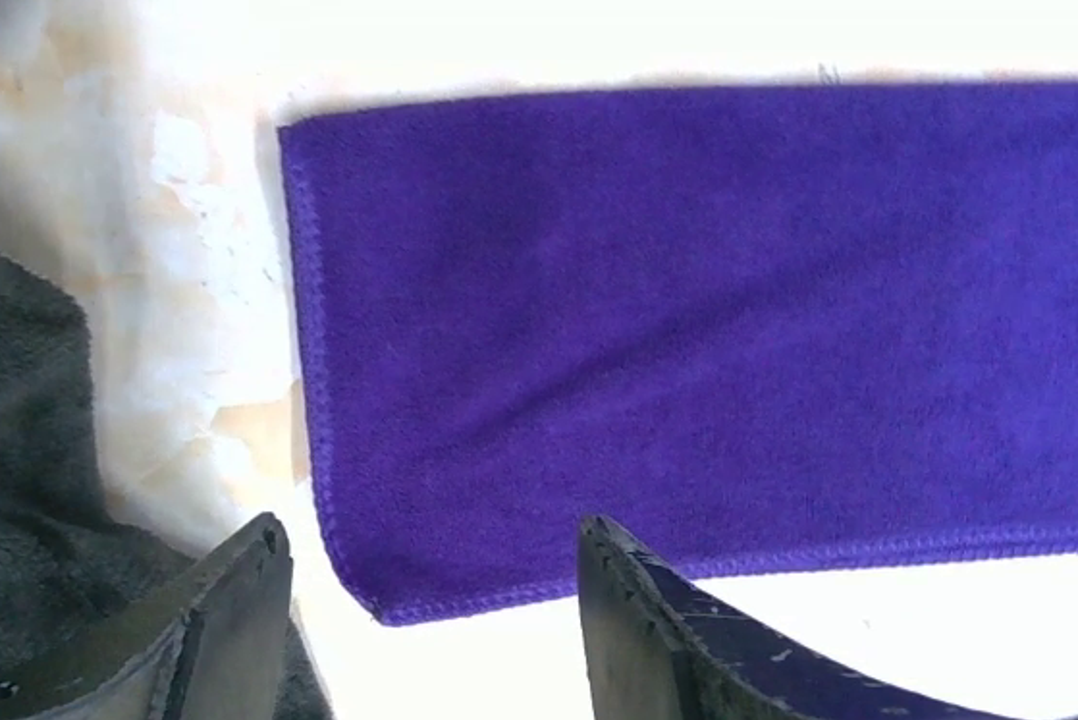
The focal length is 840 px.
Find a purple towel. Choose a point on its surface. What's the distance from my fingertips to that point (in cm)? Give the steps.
Where the fingertips would meet: pixel (432, 539), depth: about 14.9 cm
Purple towel: pixel (812, 325), depth: about 24.1 cm
Ahead = object depth - fingertip depth = 24.1 - 14.9 = 9.2 cm
Right of the fingertips: about 11.1 cm
Down from the fingertips: about -5.0 cm
Total distance = sqrt(ahead^2 + right^2 + down^2) = sqrt(9.2^2 + 11.1^2 + (-5.0)^2) = 15.3 cm
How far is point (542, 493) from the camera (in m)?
0.246
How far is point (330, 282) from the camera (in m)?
0.224
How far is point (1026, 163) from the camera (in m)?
0.236
